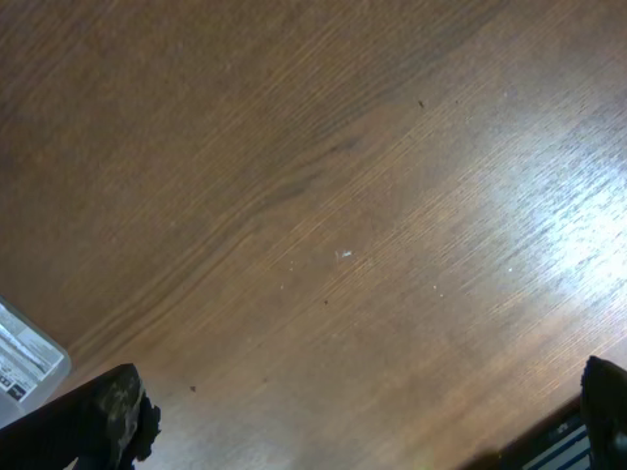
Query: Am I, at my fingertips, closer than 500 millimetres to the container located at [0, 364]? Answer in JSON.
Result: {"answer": true}
